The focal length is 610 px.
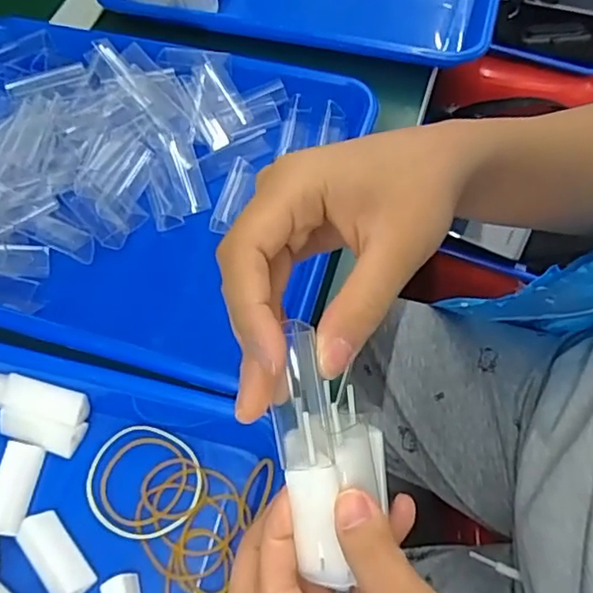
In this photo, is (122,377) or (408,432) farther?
(408,432)

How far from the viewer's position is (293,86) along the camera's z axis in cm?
45.3

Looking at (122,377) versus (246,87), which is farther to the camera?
(246,87)

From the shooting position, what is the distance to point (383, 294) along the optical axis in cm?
22.3

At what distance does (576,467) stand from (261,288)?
0.887ft

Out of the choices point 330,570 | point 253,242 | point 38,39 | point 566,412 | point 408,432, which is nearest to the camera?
point 253,242

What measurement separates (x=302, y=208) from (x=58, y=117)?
28.7cm

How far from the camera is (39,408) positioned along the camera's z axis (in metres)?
0.353

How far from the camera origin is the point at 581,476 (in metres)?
0.373

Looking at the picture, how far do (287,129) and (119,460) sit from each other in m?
0.255

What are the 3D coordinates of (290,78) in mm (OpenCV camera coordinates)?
(-4, -163, 451)

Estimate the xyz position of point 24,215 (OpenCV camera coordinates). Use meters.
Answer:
(-0.177, -0.053, 0.407)

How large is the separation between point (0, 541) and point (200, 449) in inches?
4.22

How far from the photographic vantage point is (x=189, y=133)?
44.1 centimetres

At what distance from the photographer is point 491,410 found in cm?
51.8

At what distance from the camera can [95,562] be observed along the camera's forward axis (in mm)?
324

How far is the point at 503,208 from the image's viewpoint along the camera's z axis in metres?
0.301

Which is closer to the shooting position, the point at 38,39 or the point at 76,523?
the point at 76,523

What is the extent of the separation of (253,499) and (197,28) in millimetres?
388

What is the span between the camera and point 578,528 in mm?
377

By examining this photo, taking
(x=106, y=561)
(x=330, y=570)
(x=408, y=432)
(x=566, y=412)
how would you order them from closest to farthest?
(x=330, y=570), (x=106, y=561), (x=566, y=412), (x=408, y=432)

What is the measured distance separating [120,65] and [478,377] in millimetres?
379

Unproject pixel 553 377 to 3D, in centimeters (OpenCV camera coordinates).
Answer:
(19.8, 6.2, 46.4)
